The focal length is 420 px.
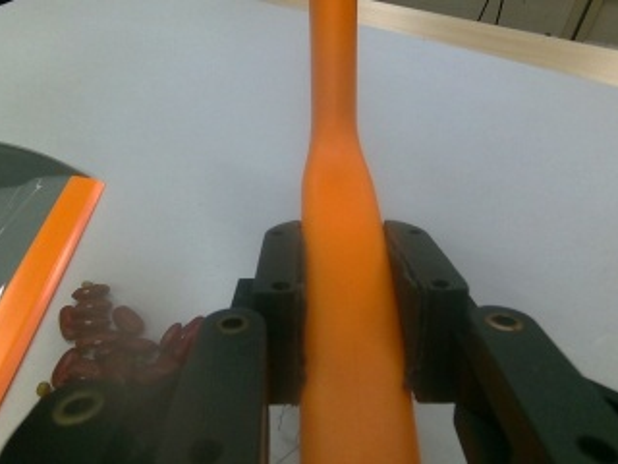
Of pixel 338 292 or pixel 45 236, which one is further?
pixel 45 236

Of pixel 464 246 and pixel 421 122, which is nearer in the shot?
pixel 464 246

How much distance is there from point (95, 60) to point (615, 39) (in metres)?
1.347

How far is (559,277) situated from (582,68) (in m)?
0.231

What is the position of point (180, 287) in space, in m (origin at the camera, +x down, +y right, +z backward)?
(0.024, -0.056, -0.182)

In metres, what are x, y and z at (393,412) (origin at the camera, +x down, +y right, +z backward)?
(0.032, 0.015, -0.074)

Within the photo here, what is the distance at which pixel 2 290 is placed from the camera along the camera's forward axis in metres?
0.184

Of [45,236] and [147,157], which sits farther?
[147,157]

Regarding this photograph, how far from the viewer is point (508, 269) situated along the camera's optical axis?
18.2 cm

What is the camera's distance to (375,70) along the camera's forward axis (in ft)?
0.969

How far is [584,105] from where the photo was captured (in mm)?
259

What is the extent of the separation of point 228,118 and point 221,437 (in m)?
0.240

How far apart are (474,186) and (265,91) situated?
150mm

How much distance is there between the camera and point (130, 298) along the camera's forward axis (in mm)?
179

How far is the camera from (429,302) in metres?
0.075

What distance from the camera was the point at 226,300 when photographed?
0.176 metres

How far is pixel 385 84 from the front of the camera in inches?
11.12

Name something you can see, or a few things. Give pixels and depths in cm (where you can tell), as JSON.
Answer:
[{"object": "beans", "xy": [103, 335], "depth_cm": 16.6}, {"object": "dustpan lip", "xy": [22, 310], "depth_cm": 17.6}, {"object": "handle", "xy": [335, 194]}]
